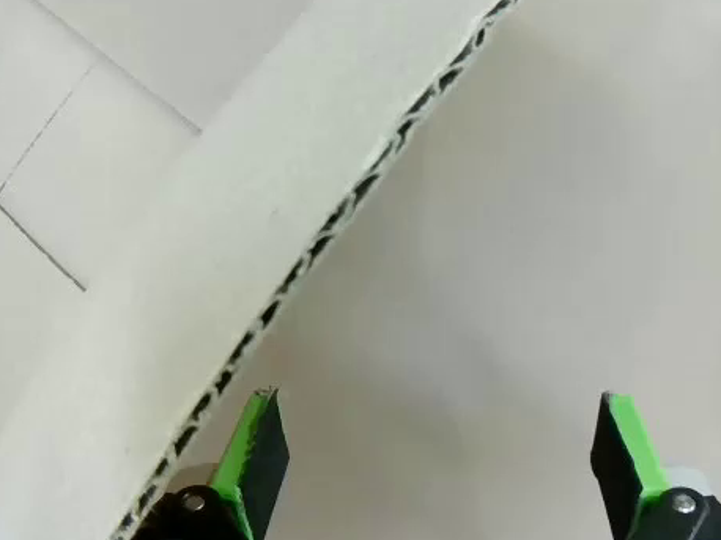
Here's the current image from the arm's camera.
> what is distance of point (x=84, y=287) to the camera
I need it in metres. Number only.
0.252
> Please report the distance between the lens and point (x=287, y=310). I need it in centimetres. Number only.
25.3
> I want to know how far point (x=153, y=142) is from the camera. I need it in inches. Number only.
10.3
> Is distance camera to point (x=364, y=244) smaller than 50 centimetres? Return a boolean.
true
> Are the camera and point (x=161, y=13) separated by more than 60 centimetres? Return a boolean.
false
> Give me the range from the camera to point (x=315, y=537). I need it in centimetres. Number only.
24.2
